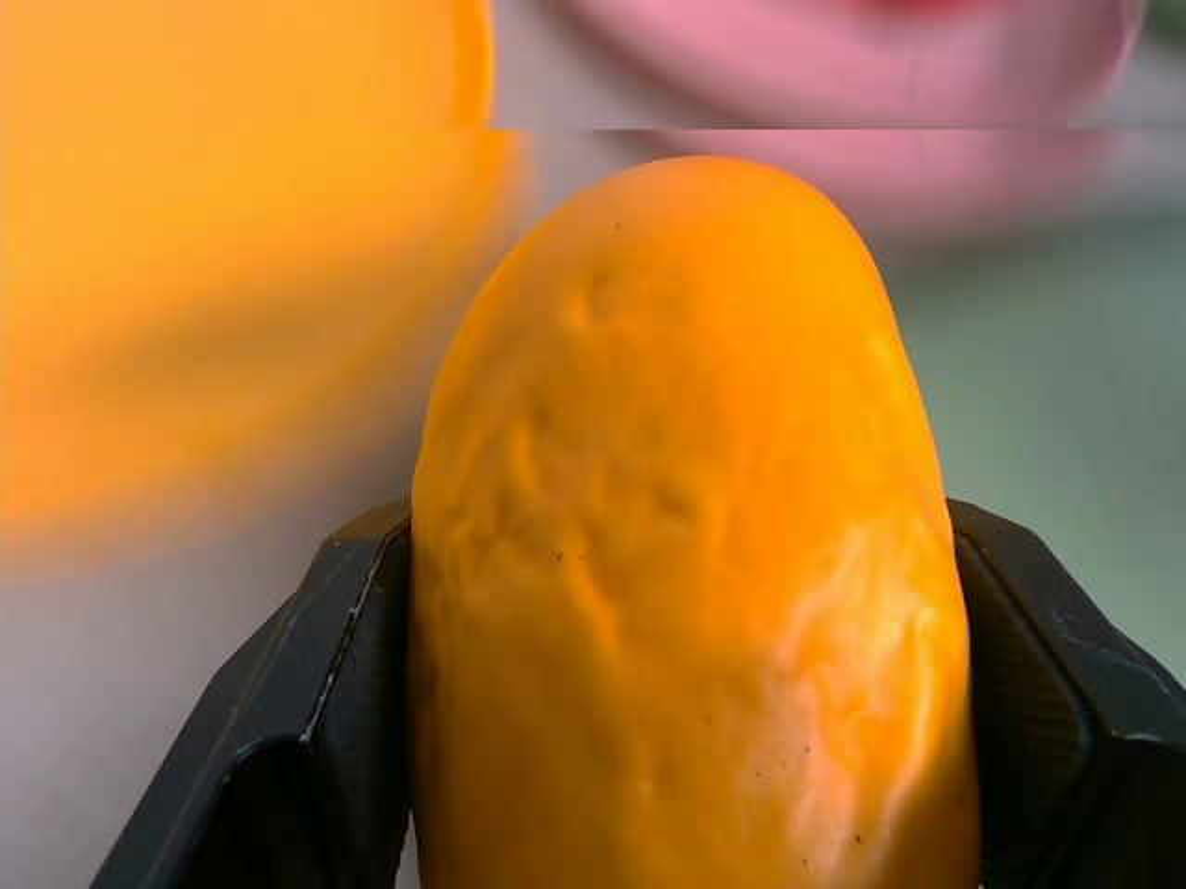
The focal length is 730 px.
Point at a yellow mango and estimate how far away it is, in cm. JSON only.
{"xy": [690, 621], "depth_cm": 5.9}
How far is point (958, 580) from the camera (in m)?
0.07
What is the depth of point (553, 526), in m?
0.06
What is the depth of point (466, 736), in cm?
6.4
